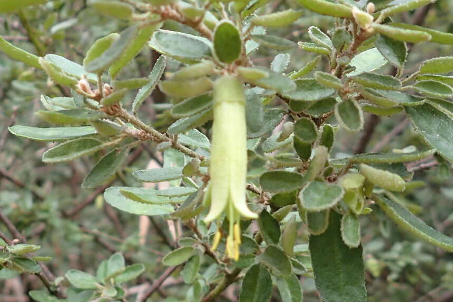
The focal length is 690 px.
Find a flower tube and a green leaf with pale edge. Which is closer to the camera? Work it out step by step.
Flower tube: pixel (228, 164), depth ≈ 11.8 cm
Green leaf with pale edge: pixel (339, 279), depth ≈ 14.3 cm
Compare the depths: 11.8 < 14.3
Closer: flower tube
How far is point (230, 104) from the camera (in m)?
0.121
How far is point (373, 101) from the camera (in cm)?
14.3
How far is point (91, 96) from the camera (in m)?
0.140
